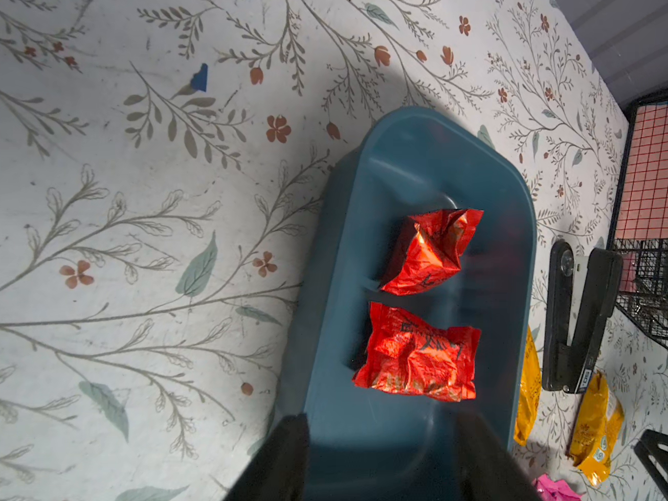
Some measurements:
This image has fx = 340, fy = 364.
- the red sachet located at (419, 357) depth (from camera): 23.3cm
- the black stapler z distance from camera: 37.1cm
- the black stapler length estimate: 16.3cm
